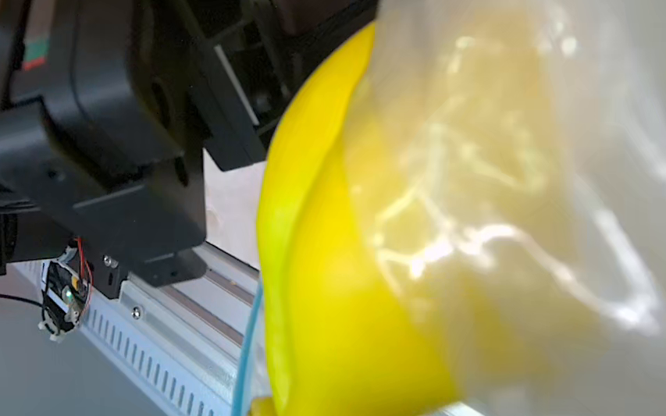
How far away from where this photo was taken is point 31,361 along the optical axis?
53.9 centimetres

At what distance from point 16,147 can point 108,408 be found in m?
0.445

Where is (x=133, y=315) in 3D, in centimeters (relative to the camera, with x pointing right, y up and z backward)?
(-17.2, -8.4, -43.5)

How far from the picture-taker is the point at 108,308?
0.457 metres

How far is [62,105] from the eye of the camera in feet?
0.271

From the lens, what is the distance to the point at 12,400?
566 millimetres

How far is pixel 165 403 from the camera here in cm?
41.6

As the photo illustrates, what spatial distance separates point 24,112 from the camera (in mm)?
82

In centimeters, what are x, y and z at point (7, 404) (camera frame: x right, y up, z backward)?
(-37.3, -20.8, -57.2)

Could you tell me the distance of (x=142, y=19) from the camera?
8.8 centimetres

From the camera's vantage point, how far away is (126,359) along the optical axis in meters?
0.443

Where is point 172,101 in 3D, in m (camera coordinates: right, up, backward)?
(-0.031, 0.019, -0.096)

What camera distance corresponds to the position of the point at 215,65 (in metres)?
0.113

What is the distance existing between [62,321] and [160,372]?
0.145 m
